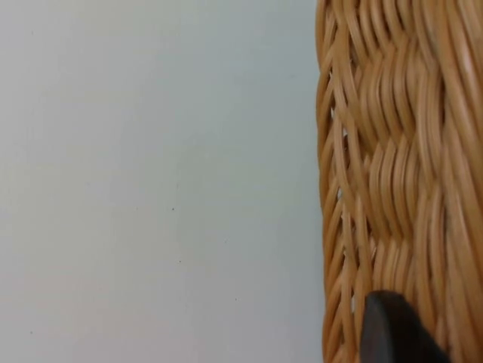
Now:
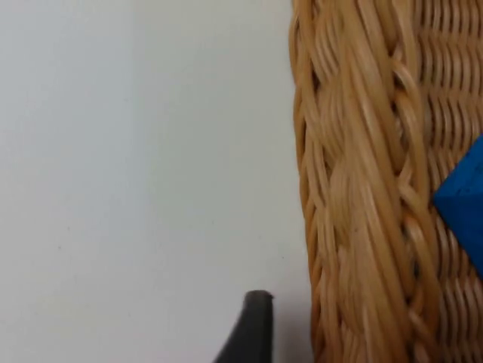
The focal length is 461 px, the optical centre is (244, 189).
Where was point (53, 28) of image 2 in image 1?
out of view
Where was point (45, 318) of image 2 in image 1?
out of view
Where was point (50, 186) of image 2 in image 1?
out of view
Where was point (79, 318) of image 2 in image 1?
out of view
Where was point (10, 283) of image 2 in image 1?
out of view
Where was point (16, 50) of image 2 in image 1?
out of view
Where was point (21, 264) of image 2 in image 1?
out of view
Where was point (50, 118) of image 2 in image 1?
out of view
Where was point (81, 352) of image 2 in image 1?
out of view
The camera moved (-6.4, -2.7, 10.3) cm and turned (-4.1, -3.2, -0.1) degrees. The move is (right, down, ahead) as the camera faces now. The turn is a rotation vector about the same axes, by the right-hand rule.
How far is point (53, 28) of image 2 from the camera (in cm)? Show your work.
Same point in image 1: out of view, so can't triangulate
Estimated depth: about 14.5 cm
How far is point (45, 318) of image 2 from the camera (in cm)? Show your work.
Same point in image 1: out of view, so can't triangulate
Estimated depth: about 13.5 cm
